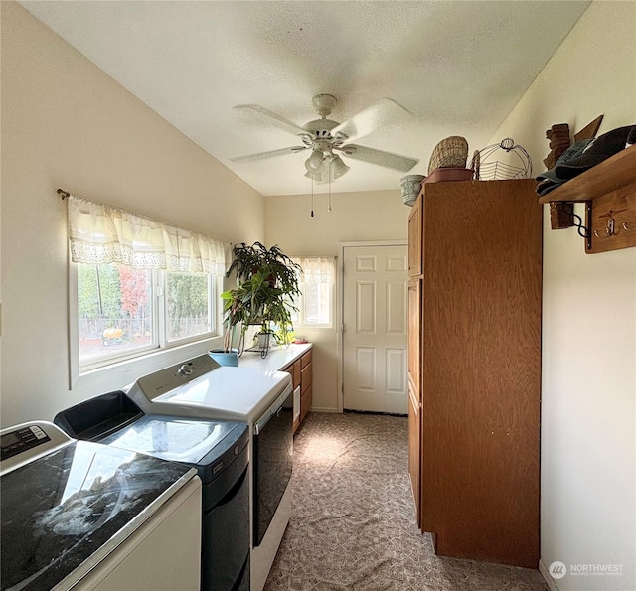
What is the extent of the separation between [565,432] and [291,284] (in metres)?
2.36

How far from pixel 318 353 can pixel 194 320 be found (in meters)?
1.66

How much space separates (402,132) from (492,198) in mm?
984

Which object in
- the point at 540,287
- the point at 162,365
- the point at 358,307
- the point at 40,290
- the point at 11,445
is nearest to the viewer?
the point at 11,445

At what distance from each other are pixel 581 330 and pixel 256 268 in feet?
8.23

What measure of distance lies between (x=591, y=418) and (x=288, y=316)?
229 cm

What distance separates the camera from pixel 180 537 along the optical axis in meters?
0.88

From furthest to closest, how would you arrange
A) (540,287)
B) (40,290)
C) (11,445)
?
1. (540,287)
2. (40,290)
3. (11,445)

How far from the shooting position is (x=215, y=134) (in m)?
2.30

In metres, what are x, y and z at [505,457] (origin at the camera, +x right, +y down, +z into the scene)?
(0.97, 0.84, 1.64)

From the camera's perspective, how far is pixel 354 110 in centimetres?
200

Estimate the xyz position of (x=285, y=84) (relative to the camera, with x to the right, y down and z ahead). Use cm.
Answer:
(-18, -115, 174)

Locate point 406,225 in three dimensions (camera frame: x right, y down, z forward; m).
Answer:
(1.00, -0.78, 3.57)

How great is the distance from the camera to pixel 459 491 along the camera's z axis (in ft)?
5.54

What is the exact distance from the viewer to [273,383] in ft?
5.59

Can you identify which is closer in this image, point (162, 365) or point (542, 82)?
point (542, 82)

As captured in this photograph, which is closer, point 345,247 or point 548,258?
point 548,258

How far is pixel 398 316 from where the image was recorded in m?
3.62

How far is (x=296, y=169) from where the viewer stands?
3.01m

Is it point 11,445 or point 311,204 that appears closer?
point 11,445

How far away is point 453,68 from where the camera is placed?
1621 mm

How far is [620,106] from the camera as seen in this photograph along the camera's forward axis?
3.61ft

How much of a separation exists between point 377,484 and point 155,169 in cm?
268
